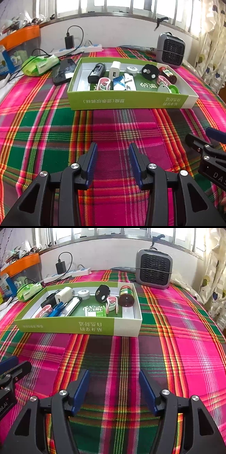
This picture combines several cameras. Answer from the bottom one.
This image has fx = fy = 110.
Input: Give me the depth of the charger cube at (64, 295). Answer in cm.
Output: Roughly 20.2 cm.
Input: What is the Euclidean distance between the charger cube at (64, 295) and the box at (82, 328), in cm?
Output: Looks like 11.4 cm.
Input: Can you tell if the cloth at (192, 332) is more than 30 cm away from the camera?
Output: no
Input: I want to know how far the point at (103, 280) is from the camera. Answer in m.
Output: Around 0.348 m.
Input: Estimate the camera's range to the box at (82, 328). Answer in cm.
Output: I'd say 15.4 cm.
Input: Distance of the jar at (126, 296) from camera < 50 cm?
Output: yes
